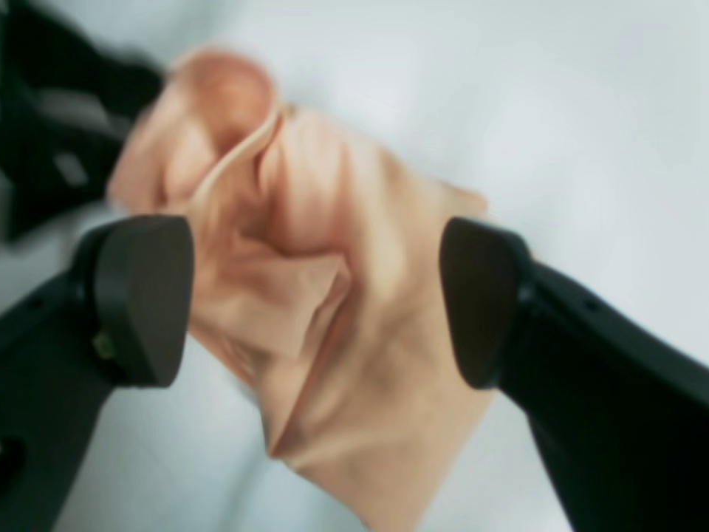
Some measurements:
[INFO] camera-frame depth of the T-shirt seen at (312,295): 8.4 inches
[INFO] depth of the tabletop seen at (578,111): 10.7 inches
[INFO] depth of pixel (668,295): 9.4 inches
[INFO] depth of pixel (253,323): 8.1 inches
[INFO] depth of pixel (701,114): 10.7 inches
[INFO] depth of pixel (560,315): 2.7 inches
